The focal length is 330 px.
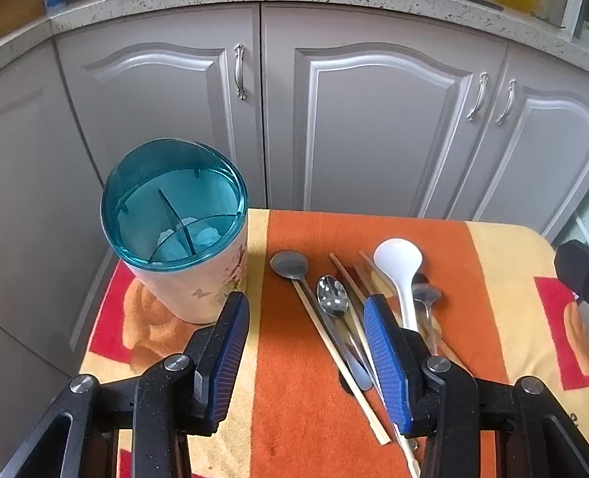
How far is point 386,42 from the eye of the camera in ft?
1.518

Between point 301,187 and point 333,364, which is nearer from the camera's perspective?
point 333,364

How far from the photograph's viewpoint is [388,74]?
0.510 metres

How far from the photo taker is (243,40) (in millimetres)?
478

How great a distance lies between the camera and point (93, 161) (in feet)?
2.323

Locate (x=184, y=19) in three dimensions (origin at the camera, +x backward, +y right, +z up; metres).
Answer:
(-0.445, -0.193, 0.373)

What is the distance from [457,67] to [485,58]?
0.199 ft

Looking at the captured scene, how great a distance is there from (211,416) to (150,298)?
0.293 m

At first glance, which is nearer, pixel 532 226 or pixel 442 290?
pixel 442 290

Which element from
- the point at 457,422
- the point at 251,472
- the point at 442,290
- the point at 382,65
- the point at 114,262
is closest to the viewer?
the point at 457,422

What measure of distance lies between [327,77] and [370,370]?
47.7 cm

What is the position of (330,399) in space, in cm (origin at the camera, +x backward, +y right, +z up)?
(-26.5, 3.1, -14.3)

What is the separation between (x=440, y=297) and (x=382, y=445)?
0.544 ft

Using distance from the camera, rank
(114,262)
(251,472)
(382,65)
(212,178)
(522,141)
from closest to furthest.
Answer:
(251,472)
(212,178)
(382,65)
(522,141)
(114,262)

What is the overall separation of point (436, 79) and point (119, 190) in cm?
53.9

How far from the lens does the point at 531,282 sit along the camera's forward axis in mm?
339

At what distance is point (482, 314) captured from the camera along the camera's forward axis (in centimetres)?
31.6

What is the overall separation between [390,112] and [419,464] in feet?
1.854

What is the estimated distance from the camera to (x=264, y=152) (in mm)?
669

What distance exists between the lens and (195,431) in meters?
0.068

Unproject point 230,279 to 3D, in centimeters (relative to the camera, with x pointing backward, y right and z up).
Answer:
(-26.9, -5.3, -3.4)

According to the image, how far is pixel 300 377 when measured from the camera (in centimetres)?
27.9

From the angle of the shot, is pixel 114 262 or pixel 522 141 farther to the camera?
pixel 114 262
